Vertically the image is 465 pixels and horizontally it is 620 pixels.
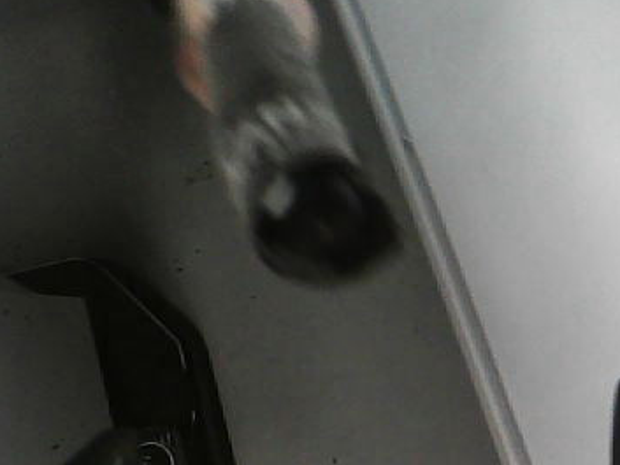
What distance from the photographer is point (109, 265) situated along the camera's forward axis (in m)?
1.150

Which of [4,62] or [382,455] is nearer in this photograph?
[382,455]

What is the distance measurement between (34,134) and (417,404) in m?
0.631

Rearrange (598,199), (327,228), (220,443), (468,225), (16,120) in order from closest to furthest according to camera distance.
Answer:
(327,228) < (598,199) < (468,225) < (220,443) < (16,120)

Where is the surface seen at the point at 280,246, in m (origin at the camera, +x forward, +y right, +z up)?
(0.127, -0.004, -0.002)

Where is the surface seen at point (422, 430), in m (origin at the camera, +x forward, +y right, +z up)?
(1.067, 0.140, -0.248)

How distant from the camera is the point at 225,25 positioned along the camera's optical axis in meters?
0.156

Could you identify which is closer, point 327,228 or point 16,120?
point 327,228

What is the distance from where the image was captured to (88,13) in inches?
49.77

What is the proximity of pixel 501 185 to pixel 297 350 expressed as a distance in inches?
29.34

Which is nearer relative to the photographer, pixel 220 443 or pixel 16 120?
pixel 220 443

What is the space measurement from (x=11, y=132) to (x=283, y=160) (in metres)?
1.166

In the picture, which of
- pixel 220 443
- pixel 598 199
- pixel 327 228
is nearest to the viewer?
pixel 327 228

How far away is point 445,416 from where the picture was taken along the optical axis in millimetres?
1069

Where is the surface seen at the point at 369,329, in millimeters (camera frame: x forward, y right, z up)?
(1111, 77, -125)

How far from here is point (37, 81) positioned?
1.235m

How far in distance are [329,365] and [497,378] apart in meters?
0.702

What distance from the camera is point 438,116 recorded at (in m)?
0.426

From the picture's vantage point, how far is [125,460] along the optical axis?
0.335ft

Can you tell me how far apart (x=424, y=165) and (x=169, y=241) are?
0.766 meters

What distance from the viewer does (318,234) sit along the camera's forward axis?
124 mm

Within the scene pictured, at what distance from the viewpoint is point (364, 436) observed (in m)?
1.073

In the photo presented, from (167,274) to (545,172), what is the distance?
833 millimetres
